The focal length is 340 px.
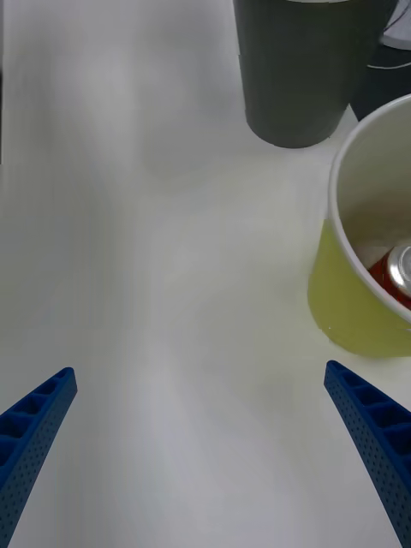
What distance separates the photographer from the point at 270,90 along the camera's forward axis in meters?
0.443

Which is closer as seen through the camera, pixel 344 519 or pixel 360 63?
pixel 344 519

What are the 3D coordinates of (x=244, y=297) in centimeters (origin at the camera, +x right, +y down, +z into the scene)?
(5.8, 2.8, 46.1)

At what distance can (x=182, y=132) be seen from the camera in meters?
0.578

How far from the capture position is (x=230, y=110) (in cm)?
58.6

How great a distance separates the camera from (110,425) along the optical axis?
16.26 inches

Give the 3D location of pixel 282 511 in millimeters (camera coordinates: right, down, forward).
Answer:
(90, 260, 368)

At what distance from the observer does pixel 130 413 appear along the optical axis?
0.417 meters

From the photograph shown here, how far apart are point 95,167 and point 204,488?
500 mm

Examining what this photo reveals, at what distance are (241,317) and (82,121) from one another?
1.507 feet

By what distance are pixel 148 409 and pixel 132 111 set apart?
0.506m

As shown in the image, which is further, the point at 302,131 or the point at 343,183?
the point at 302,131

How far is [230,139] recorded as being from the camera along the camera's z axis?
56.3cm

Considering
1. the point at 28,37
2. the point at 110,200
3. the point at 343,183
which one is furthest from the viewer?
the point at 28,37

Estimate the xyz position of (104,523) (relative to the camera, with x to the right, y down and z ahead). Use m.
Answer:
(-0.111, 0.279, 0.375)

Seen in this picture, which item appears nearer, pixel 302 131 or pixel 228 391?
pixel 228 391

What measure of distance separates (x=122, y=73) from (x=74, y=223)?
335 millimetres

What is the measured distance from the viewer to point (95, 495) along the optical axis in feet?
1.266

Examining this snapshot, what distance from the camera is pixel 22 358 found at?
0.455m

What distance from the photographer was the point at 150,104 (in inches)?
24.01

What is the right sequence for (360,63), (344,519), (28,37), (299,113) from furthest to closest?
(28,37) > (299,113) > (360,63) > (344,519)

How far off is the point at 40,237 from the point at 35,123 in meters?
0.248

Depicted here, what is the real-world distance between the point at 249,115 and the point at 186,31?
29.3 cm
